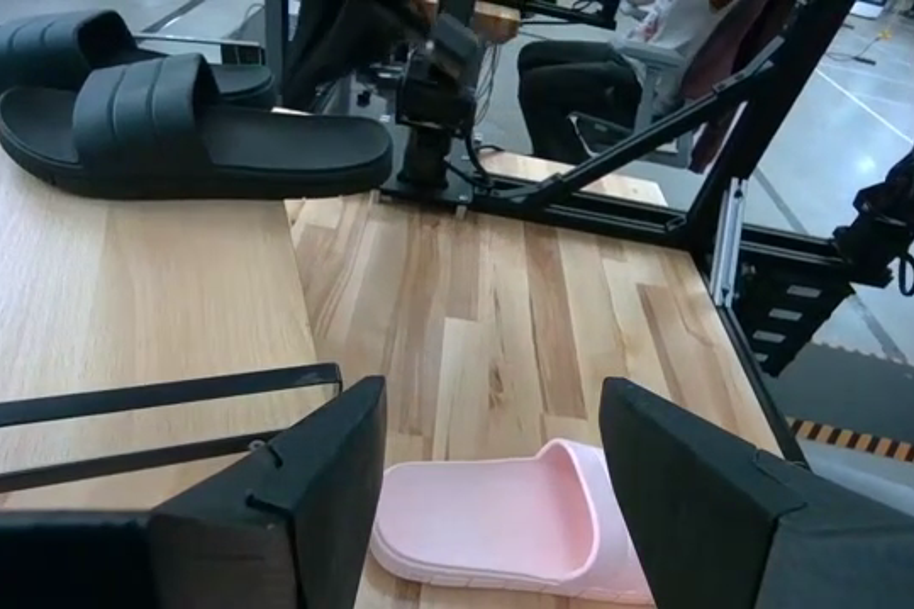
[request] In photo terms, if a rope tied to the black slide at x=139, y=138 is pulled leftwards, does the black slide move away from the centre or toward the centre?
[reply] away from the centre
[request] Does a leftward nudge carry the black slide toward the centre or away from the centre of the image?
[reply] away from the centre
